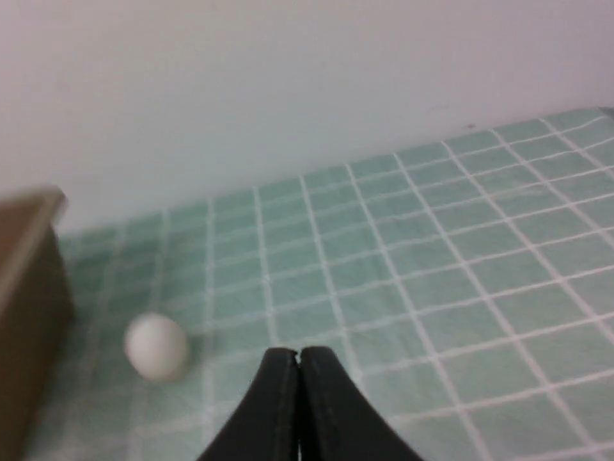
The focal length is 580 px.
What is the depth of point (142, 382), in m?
0.408
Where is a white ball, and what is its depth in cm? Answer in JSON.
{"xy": [154, 335], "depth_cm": 38.7}
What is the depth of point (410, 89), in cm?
55.9
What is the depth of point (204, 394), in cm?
38.1
